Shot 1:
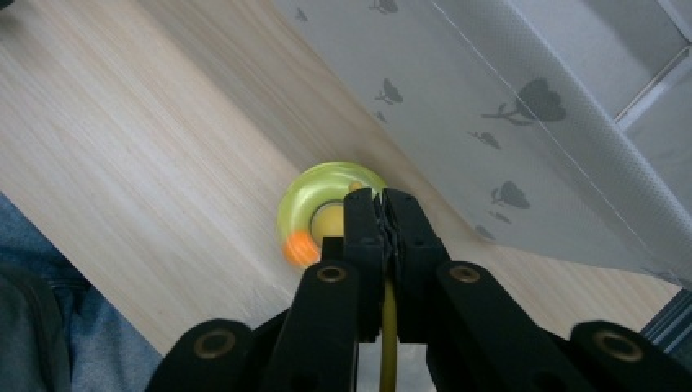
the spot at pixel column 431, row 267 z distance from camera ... 80 millimeters
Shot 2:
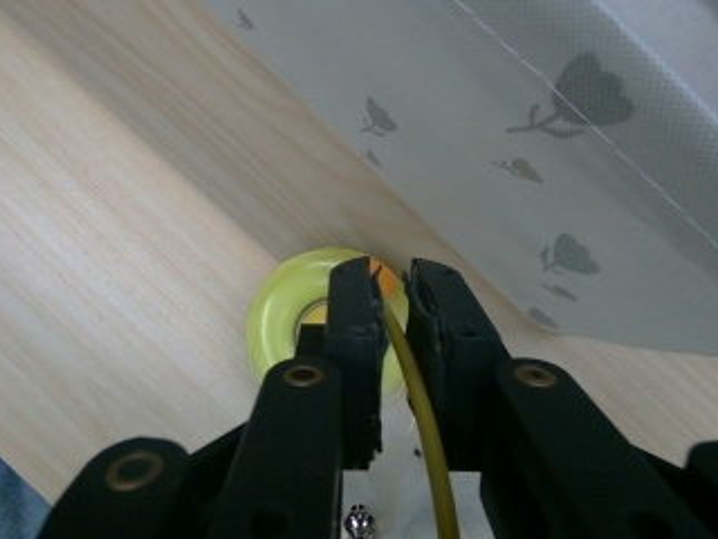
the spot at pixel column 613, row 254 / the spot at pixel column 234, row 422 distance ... 219 millimeters
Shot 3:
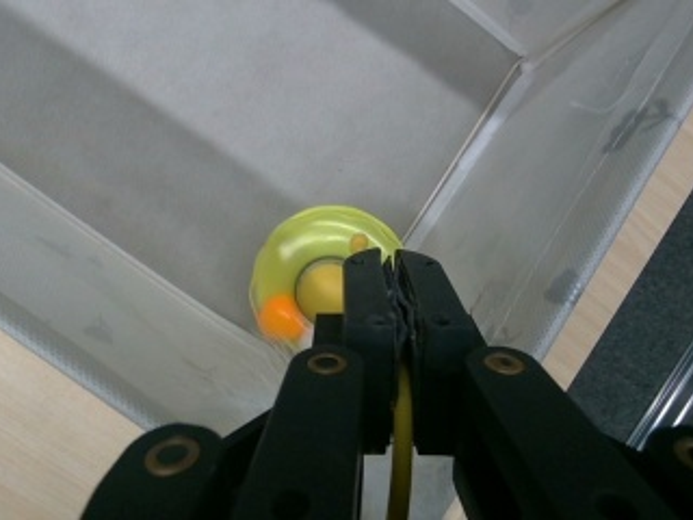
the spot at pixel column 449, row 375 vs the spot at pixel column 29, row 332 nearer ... the spot at pixel column 449, row 375
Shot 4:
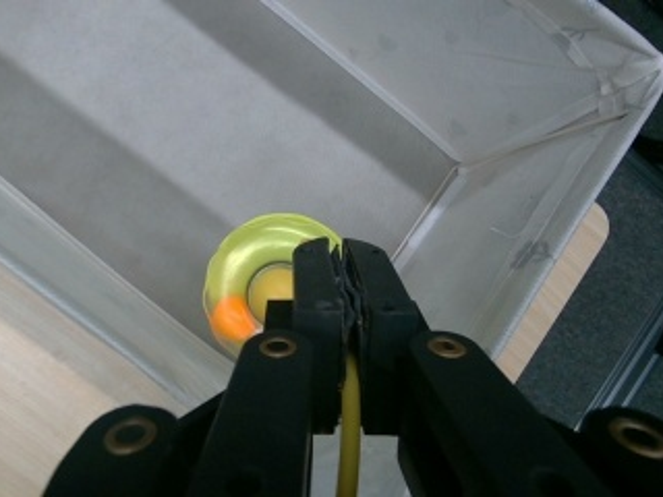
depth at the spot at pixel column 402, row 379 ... 81 millimeters
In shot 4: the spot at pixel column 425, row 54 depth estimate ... 345 millimeters
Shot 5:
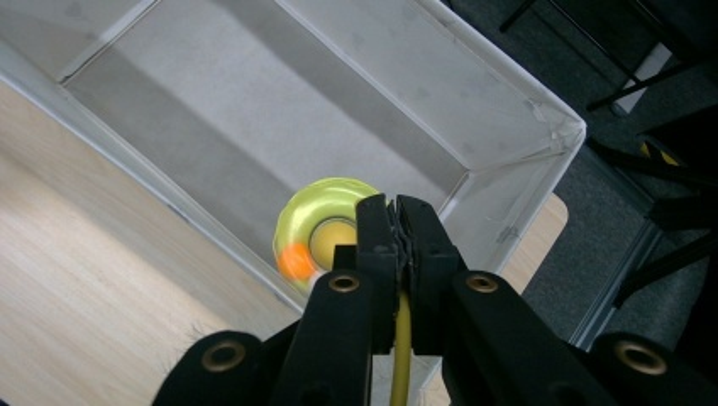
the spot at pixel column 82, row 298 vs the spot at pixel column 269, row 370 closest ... the spot at pixel column 269, row 370
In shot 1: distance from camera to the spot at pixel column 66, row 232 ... 293 millimeters
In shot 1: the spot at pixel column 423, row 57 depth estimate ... 169 millimeters
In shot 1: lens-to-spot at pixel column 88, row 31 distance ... 298 millimeters
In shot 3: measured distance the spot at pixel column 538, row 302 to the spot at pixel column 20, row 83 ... 327 millimeters
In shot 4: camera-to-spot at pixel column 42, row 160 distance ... 346 millimeters
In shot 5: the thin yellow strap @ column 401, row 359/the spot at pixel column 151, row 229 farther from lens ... the spot at pixel column 151, row 229
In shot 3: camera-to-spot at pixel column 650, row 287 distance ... 1035 millimeters
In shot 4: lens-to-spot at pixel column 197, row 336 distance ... 363 millimeters
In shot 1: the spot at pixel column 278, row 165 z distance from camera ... 305 millimeters
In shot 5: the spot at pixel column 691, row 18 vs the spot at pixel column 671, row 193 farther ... the spot at pixel column 671, row 193
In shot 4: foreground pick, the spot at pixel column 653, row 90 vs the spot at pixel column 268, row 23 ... the spot at pixel column 653, row 90
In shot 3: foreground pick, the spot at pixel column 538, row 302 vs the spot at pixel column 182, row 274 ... the spot at pixel column 538, row 302
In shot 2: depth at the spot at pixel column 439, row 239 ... 295 millimeters
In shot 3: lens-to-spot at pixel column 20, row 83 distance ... 292 millimeters
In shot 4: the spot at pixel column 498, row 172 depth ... 352 millimeters
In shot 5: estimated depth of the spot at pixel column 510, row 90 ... 351 millimeters
